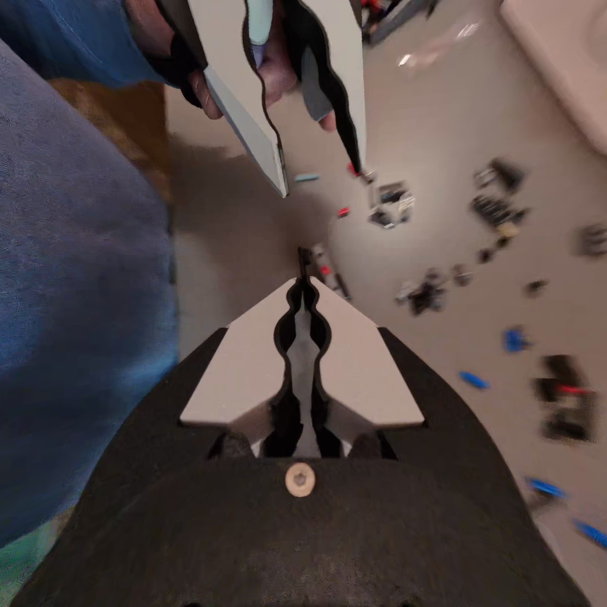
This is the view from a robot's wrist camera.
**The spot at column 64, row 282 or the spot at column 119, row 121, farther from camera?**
spot at column 119, row 121

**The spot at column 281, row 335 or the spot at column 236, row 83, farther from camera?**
spot at column 236, row 83

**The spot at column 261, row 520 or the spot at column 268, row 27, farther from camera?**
spot at column 268, row 27

